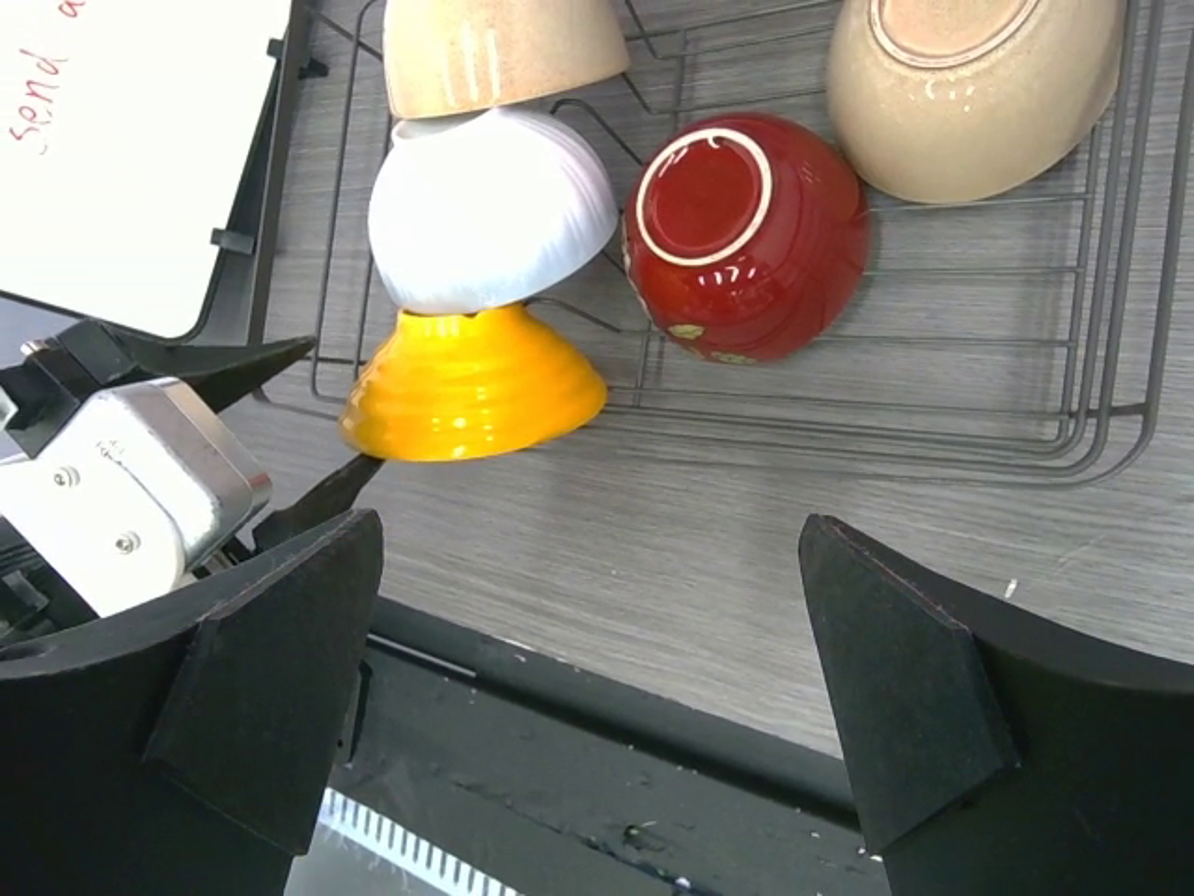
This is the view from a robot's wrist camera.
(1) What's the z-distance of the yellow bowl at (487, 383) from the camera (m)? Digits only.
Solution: 0.306
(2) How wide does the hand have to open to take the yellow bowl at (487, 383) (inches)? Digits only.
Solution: 2.4
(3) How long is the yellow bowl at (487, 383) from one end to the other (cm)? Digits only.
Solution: 10.9
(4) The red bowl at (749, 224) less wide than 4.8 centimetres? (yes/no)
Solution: No.
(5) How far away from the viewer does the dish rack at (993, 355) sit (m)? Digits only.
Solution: 0.320
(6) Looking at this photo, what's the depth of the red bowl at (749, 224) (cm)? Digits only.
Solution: 29.0
